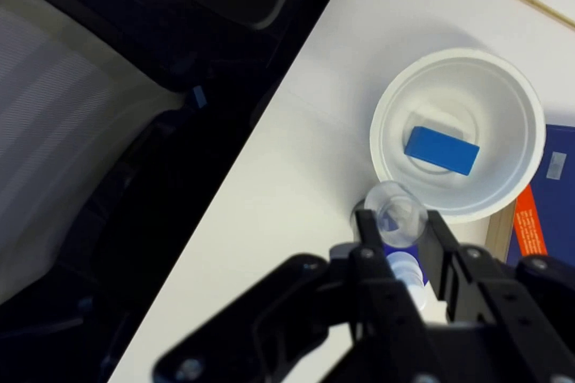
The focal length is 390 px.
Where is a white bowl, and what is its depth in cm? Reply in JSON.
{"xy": [462, 94], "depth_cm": 38.6}
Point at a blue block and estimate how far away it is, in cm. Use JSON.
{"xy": [434, 147], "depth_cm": 37.2}
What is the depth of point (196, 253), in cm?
42.7
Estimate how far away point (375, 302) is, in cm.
9.5
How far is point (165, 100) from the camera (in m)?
0.513
